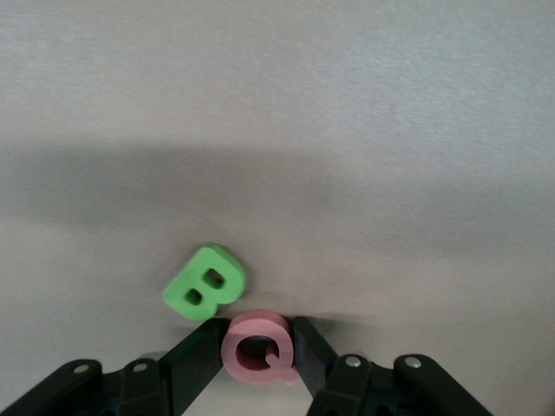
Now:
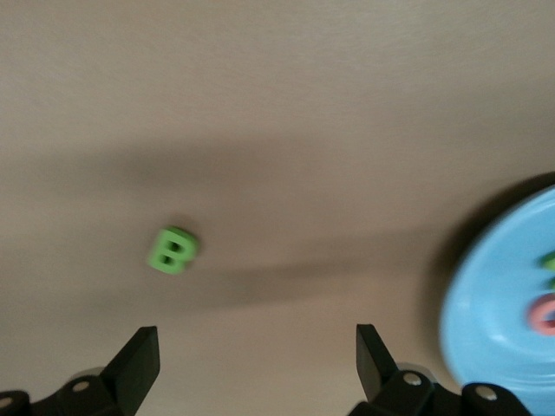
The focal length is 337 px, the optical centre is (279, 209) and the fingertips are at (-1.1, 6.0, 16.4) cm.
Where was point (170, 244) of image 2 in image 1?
[207, 272]
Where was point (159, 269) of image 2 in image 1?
[176, 308]
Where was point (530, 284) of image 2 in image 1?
out of view
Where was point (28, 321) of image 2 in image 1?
out of view
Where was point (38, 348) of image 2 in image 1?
out of view
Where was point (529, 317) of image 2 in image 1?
out of view
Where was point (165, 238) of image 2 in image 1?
[204, 263]
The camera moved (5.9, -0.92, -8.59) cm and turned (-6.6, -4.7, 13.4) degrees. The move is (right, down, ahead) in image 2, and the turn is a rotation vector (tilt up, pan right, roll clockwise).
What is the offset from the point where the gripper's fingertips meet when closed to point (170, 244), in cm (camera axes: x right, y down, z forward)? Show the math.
Same point in image 1: (207, 272)
Lens distortion: small
Corrected for the turn = (207, 272) rotated by (6.6, 4.7, -13.4) degrees = (248, 244)
Disparity in x = 248 - 170 = 78 px
Pixels from centre = 248 - 279 = -31 px
Depth = (focal length * move right - pixels from centre * move ahead) / disparity = (337 * 5.9 - (-31) * (-8.59)) / 78 = (1988.3 - 266.29) / 78 = 1722.01 / 78 = 22.1 cm
Right of the camera = (x - centre x) * depth / focal length = (170 - 279) * 22.1 / 337 = -7.1 cm
Down from the camera = (y - centre y) * depth / focal length = (244 - 209) * 22.1 / 337 = 2.3 cm
Offset = (right, down, depth) - fingertips = (-7.1, 2.3, 22.1) - (-1.1, 6.0, 16.4) = (-6.0, -3.7, 5.7) cm
Between the fingers? no
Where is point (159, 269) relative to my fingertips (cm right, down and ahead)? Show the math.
Same point in image 1: (176, 308)
Lens distortion: small
Corrected for the turn = (176, 308) rotated by (6.6, 4.7, -13.4) degrees = (228, 283)
Disparity in x = 228 - 159 = 69 px
Pixels from centre = 228 - 279 = -51 px
Depth = (focal length * move right - pixels from centre * move ahead) / disparity = (337 * 5.9 - (-51) * (-8.59)) / 69 = (1988.3 - 438.09) / 69 = 1550.21 / 69 = 22.5 cm
Right of the camera = (x - centre x) * depth / focal length = (159 - 279) * 22.5 / 337 = -8.0 cm
Down from the camera = (y - centre y) * depth / focal length = (269 - 209) * 22.5 / 337 = 4.0 cm
Offset = (right, down, depth) - fingertips = (-8.0, 4.0, 22.5) - (-1.1, 6.0, 16.4) = (-6.9, -2.0, 6.1) cm
Between the fingers? no
